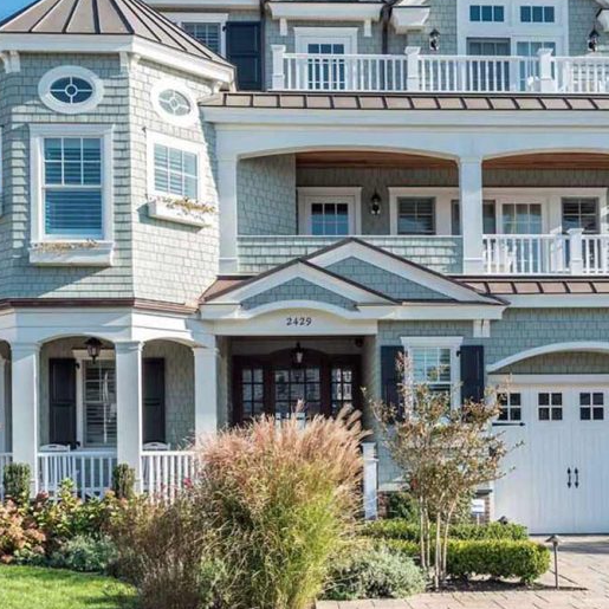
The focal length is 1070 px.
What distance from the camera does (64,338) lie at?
18.2m

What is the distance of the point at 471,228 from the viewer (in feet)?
60.9

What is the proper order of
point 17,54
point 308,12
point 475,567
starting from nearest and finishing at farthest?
point 475,567 → point 17,54 → point 308,12

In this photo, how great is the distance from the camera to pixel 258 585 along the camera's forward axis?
30.8ft

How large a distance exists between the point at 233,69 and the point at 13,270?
17.3 feet

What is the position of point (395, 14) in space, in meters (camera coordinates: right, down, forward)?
(1.76, -5.59, 20.70)

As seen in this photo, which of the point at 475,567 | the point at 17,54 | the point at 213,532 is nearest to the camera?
the point at 213,532

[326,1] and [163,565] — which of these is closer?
[163,565]

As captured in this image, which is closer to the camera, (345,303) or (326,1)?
(345,303)

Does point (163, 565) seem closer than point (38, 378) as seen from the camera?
Yes

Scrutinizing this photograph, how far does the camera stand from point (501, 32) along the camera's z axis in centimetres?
2101

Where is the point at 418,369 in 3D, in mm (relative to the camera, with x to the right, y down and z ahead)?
(1861, 1066, 17553)

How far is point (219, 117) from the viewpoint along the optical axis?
715 inches

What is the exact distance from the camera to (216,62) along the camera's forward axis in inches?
725

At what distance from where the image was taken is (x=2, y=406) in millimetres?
19008

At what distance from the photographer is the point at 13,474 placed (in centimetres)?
1611

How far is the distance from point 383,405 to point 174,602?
7.14 metres

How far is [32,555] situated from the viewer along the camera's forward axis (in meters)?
14.6

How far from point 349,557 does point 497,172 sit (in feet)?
36.8

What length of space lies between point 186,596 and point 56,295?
27.1ft

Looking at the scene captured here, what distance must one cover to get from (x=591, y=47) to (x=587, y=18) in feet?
2.36

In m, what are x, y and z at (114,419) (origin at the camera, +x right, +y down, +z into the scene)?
(-3.36, 2.03, 18.94)

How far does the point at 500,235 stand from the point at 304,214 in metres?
3.93
